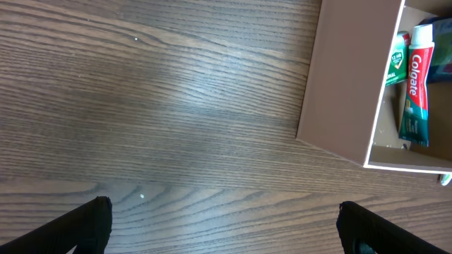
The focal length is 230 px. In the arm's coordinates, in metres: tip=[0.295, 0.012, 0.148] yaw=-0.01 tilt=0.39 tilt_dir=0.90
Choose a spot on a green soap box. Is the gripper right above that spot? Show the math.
Green soap box: pixel (397, 73)
Spot straight below the gripper: (190, 137)
Error right in the picture ~ 0.236 m
Error up in the picture ~ 0.072 m
Picture right, in the arm's axes = (cos(yaw), sin(yaw)) = (cos(-0.01), sin(-0.01)) = (1.000, -0.010)
Picture up, in the arm's axes = (-sin(yaw), cos(yaw)) = (0.010, 1.000)
Move = error right * picture right + error up * picture up = 0.236 * (1.000, -0.010) + 0.072 * (0.010, 1.000) = (0.237, 0.070) m
Goal = tip + move = (0.295, 0.012) + (0.237, 0.070) = (0.532, 0.082) m
Distance to move = sqrt(0.237**2 + 0.070**2) = 0.247 m
Lined up (within 0.02 m)? 0.247 >= 0.02, so no
